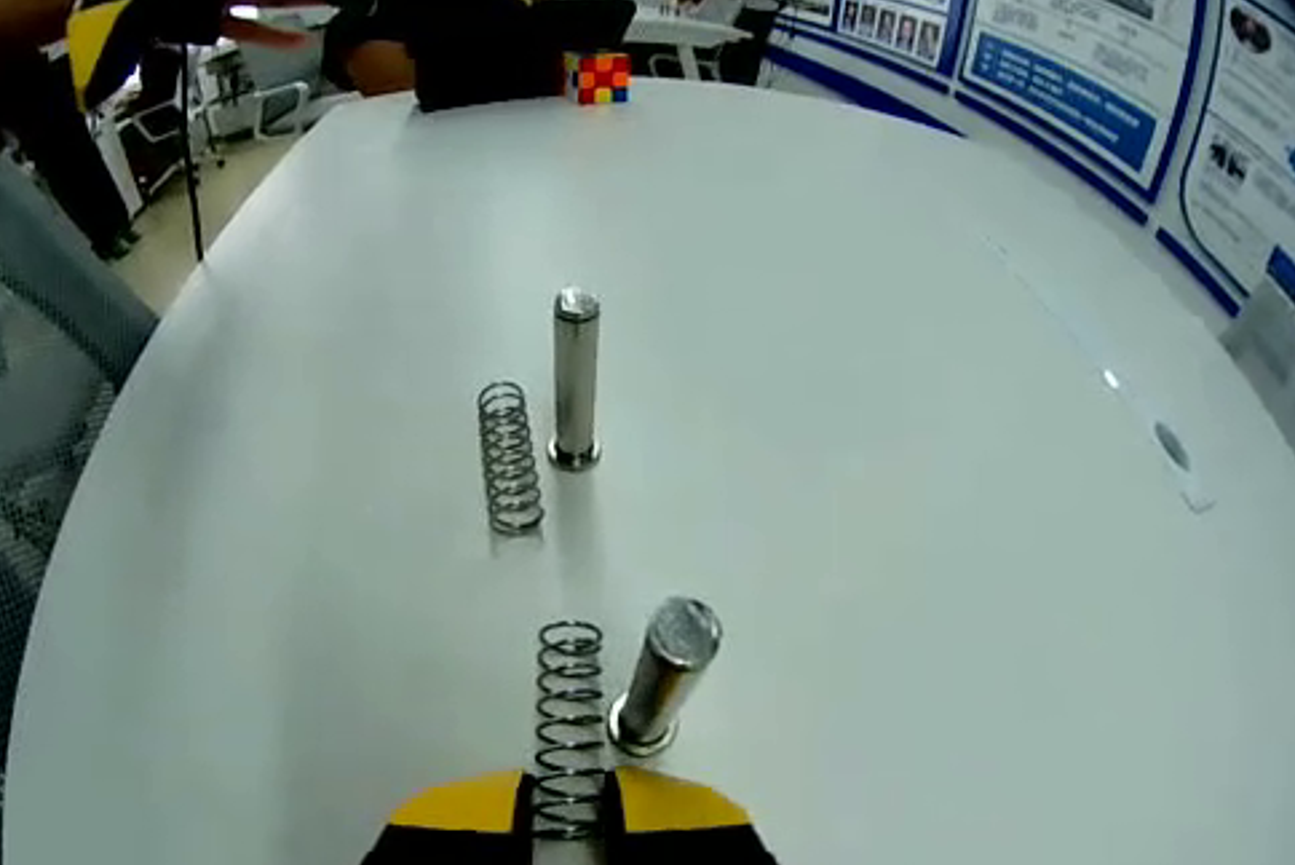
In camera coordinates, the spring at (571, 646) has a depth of 14 cm.
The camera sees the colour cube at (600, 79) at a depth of 45 cm.
